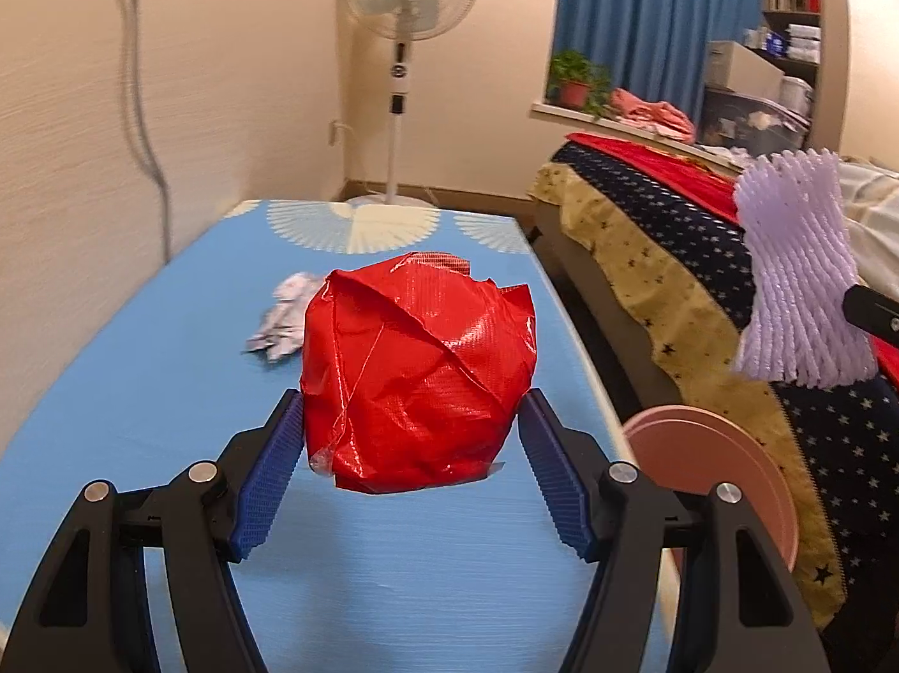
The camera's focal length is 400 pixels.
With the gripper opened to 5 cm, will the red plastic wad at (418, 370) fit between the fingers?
no
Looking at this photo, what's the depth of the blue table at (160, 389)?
26.2 cm
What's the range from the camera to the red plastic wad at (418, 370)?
10.8 cm
